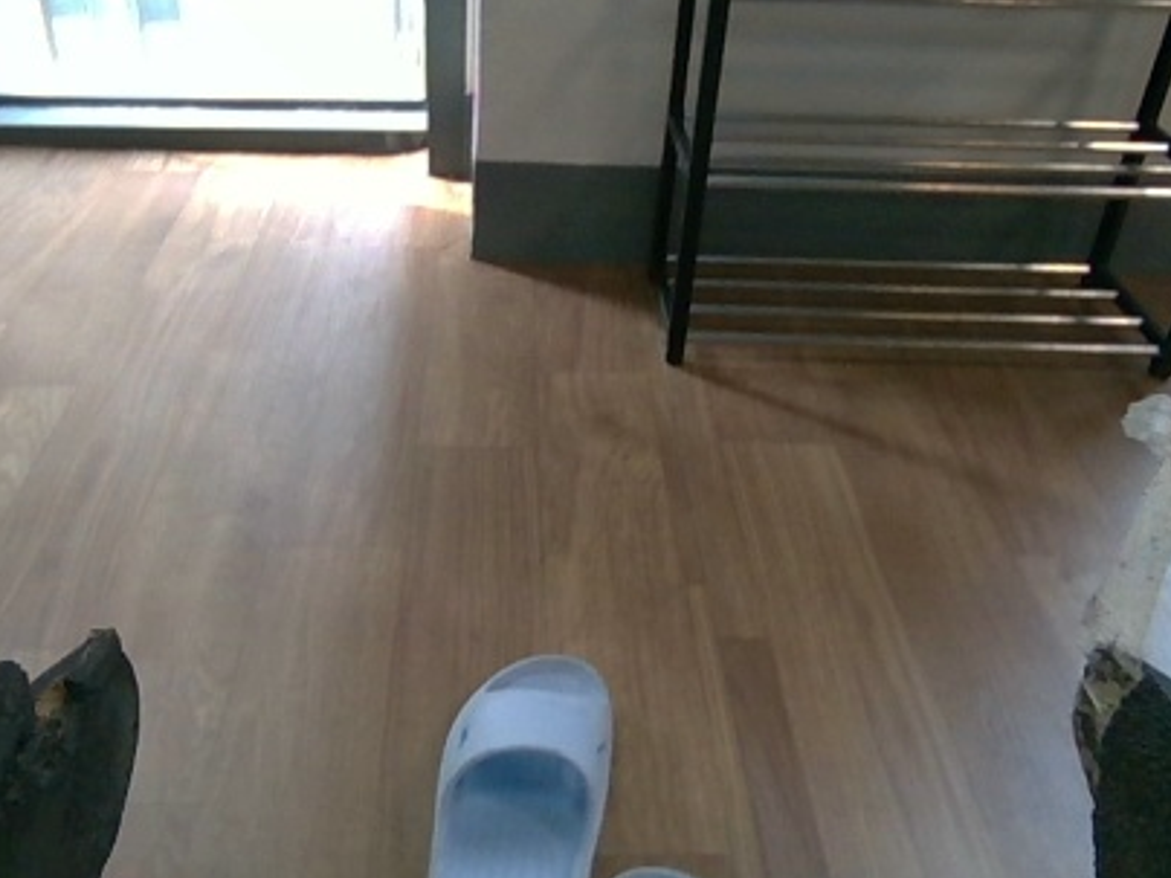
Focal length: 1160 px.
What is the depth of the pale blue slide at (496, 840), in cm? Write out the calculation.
Actual size ~ 8.8 cm
Edge pixels: (434, 832), (592, 854)
Size in pixels = sqrt((592 - 434)**2 + (854 - 832)**2) = 160 px
Depth = focal length * actual size / size in pixels = 1160 * 8.8 / 160 = 63.8 cm
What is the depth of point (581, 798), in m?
0.659
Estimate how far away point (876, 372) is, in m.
1.095
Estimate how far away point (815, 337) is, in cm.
114.5
